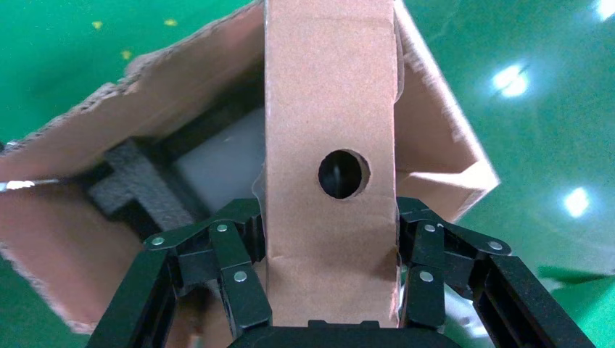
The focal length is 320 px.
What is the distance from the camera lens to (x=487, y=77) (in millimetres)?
485

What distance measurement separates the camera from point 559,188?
53.2cm

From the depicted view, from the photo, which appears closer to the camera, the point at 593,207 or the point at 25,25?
the point at 25,25

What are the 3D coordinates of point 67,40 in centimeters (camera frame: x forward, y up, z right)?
(41.3, 18.1, -32.0)

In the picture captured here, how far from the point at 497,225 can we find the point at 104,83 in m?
0.630

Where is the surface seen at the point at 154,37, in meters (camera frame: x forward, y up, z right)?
(0.434, 0.194, -0.214)

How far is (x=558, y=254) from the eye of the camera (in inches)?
21.53

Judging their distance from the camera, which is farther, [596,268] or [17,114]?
[596,268]

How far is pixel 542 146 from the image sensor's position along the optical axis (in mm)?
516

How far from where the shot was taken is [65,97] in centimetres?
41.9

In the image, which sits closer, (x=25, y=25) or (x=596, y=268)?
(x=25, y=25)

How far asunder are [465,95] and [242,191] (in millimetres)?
376

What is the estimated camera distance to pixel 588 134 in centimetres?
53.1

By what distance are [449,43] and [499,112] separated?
0.136 metres

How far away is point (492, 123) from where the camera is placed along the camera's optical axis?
495 millimetres

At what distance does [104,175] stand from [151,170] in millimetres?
60

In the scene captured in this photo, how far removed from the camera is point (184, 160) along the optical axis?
474mm
